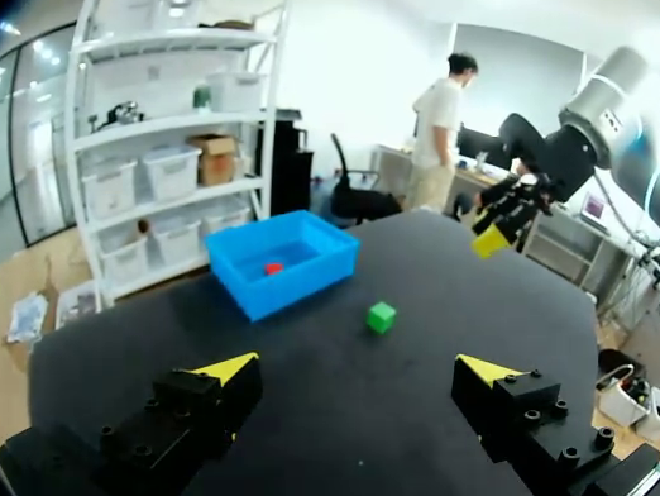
<question>Is the green cube @ (379, 318) nearer the camera than the spot at (271, 452) is?</question>
<answer>no</answer>
<question>For this image, determine the depth of the box @ (288, 291). Answer in inches.</question>
<answer>roughly 15.8 in</answer>
<question>Say which is nearer to the lens: the spot at (142, 244) or the spot at (474, 167).</question>
<answer>the spot at (142, 244)</answer>
<question>Find the depth of the spot at (197, 262). Answer in inches.</question>
<answer>roughly 57.8 in</answer>
